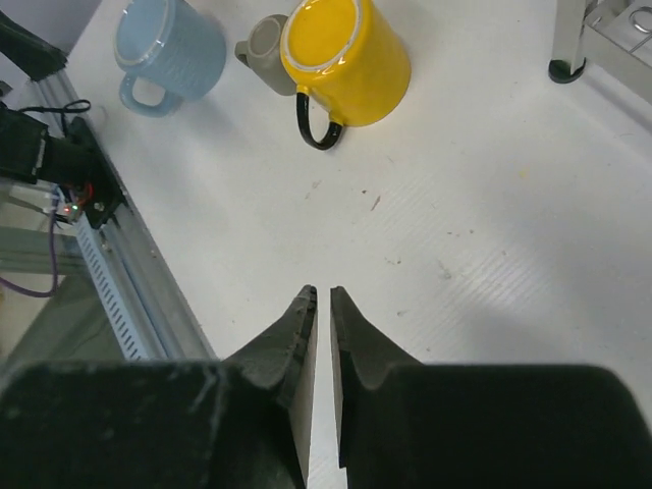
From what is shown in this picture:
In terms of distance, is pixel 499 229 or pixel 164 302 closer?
pixel 499 229

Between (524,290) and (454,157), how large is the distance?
118 millimetres

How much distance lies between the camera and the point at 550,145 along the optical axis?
0.954ft

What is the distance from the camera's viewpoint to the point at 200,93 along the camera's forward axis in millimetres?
480

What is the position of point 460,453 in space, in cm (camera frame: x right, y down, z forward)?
(1.0, 1.6, 3.0)

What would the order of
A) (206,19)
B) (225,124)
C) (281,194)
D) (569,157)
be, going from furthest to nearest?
(206,19)
(225,124)
(281,194)
(569,157)

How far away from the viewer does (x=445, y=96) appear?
1.099 feet

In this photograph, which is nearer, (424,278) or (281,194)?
(424,278)

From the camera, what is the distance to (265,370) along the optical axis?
7.3 cm

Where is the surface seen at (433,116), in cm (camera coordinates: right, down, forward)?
(9.1, -11.2, 33.8)

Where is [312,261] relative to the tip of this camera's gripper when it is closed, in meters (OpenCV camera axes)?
(-0.013, -0.004, 0.228)

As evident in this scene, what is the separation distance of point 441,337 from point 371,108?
0.661 feet

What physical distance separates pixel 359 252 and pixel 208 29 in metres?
0.321

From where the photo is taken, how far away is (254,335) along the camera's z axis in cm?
39.9

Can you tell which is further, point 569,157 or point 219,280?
point 219,280

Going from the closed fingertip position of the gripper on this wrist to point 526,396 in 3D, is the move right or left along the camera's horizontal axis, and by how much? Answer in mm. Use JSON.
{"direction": "right", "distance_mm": 18}

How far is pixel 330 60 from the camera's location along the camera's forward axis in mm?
293

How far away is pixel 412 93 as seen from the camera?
35.1cm

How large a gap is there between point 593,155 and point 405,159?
0.138 m

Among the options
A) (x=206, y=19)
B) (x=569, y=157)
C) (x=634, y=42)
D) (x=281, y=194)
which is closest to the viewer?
(x=634, y=42)

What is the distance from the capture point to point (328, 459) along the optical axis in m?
0.343

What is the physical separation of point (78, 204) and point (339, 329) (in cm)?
61.0

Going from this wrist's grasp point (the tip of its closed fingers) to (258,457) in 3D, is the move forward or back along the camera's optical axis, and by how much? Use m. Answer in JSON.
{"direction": "back", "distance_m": 0.097}

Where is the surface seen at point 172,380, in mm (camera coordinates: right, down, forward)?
(-13, 11, 33)

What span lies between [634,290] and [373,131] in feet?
0.768

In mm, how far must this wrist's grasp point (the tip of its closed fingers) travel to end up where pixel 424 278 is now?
192

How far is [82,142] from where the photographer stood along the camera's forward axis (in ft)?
1.961
